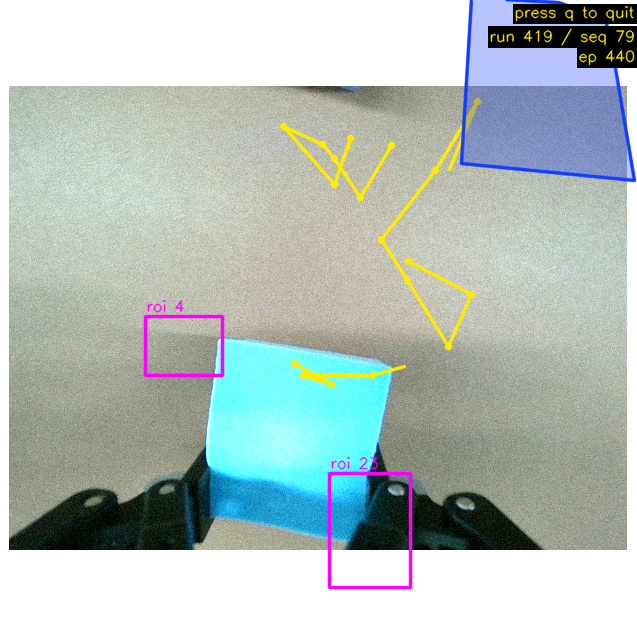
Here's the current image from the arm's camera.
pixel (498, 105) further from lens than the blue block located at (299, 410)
yes
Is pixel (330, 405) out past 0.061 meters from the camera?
yes
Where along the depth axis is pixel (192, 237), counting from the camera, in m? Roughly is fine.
0.19 meters
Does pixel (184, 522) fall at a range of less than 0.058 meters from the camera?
no
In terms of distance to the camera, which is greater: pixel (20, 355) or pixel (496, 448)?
pixel (496, 448)
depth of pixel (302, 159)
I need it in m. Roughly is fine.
0.19 meters
